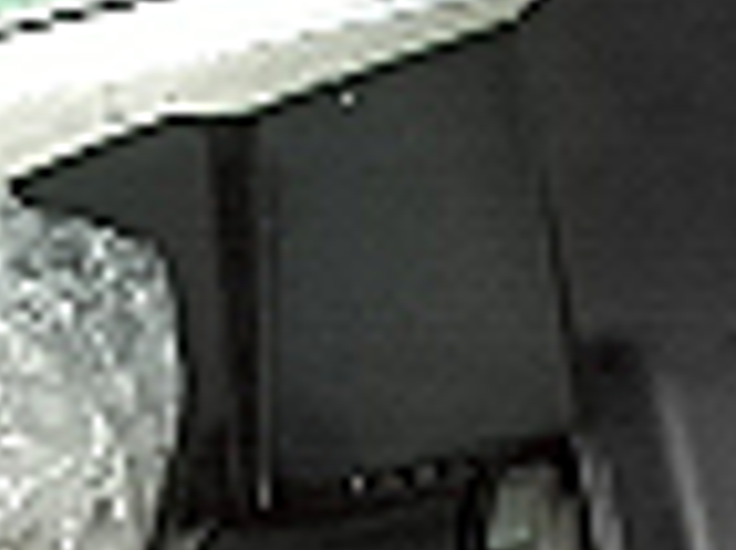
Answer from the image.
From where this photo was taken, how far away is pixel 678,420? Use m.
Pixel 678,420 sits about 0.376m away.

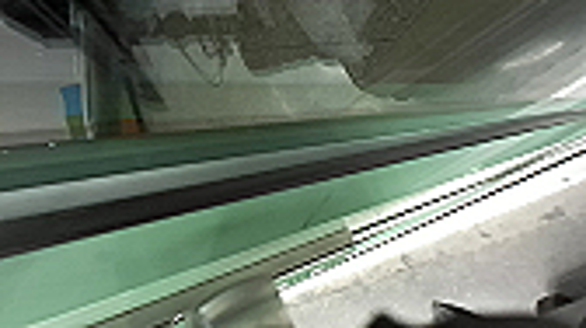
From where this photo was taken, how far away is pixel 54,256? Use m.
Pixel 54,256 sits about 0.149m away.

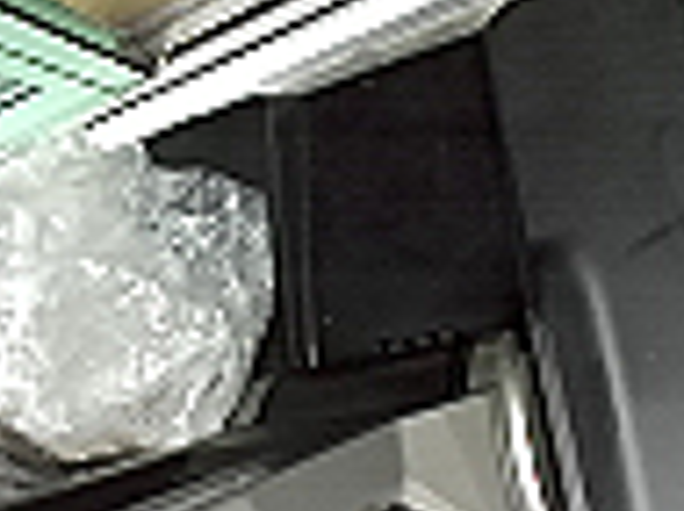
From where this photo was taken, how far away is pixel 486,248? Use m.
Pixel 486,248 sits about 0.441m away.

